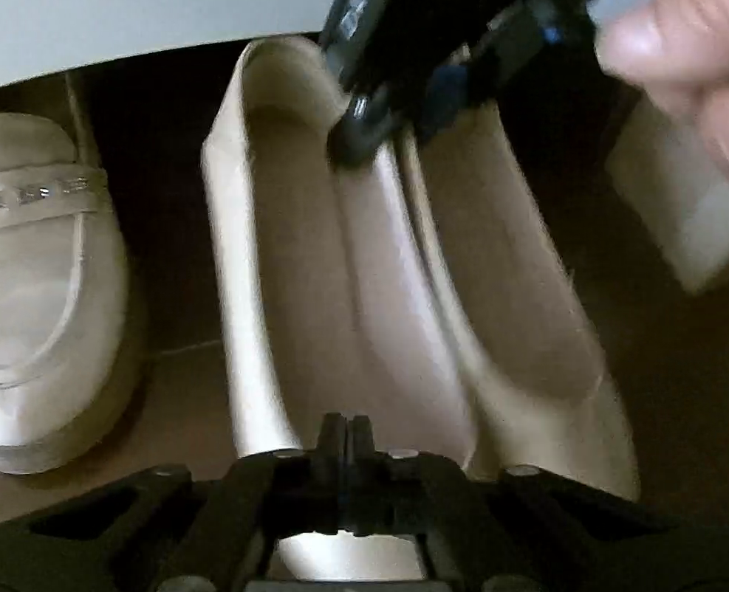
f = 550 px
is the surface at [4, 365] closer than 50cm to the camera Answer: Yes
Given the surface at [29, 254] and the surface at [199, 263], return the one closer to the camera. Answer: The surface at [29, 254]
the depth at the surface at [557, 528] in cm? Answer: 7.4cm
